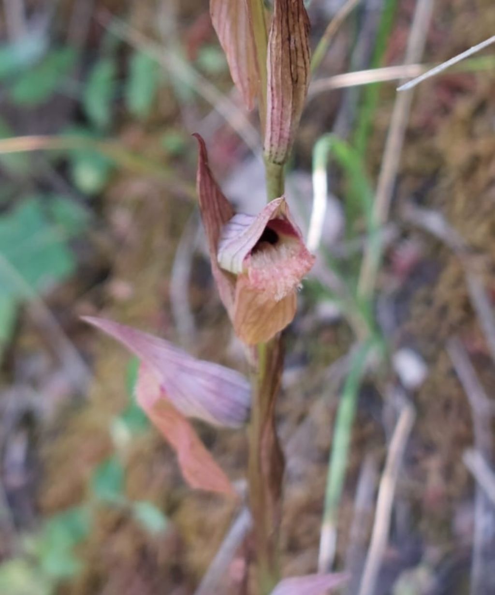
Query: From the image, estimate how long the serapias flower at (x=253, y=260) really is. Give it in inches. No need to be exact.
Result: about 1 in
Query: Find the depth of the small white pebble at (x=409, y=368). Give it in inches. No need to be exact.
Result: about 9 in
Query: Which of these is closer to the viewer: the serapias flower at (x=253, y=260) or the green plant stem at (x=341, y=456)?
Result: the serapias flower
